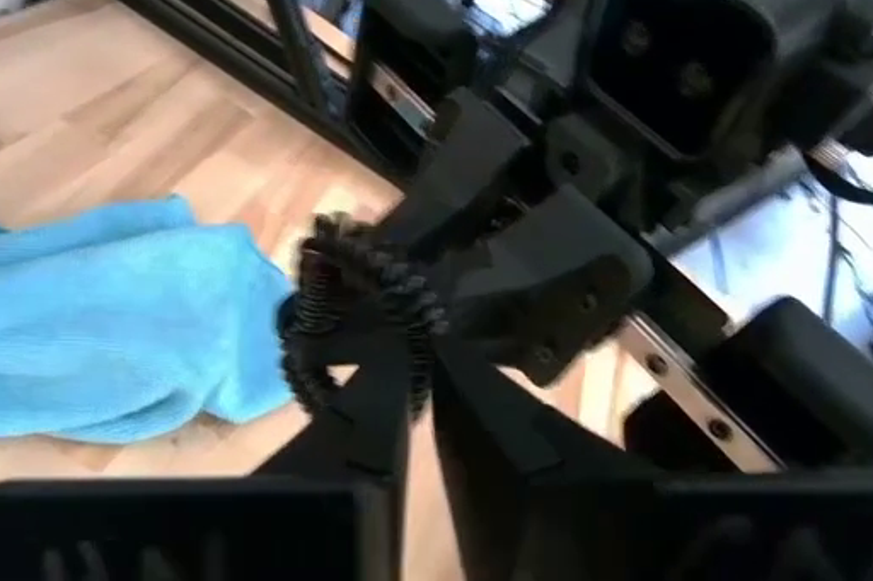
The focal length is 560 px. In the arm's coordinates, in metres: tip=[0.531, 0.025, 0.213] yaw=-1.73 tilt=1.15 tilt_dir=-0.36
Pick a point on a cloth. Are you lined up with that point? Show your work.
Cloth: pixel (79, 327)
Where the gripper would land if lowered vertically: below the image
Error right in the image: about -0.091 m
Error up in the image: about 0.092 m
Image right, in the arm's axes = (cos(yaw), sin(yaw)) = (cos(-1.73), sin(-1.73)) = (-0.159, -0.987)
Image up, in the arm's axes = (-sin(yaw), cos(yaw)) = (0.987, -0.159)
Move = error right * image right + error up * image up = -0.091 * (-0.159, -0.987) + 0.092 * (0.987, -0.159) = (0.105, 0.075) m
Target = tip + move = (0.531, 0.025) + (0.105, 0.075) = (0.636, 0.100) m
Length of the move = sqrt(0.105^2 + 0.075^2) = 0.129 m
Lined up (within 0.02 m)? 0.129 >= 0.02, so no
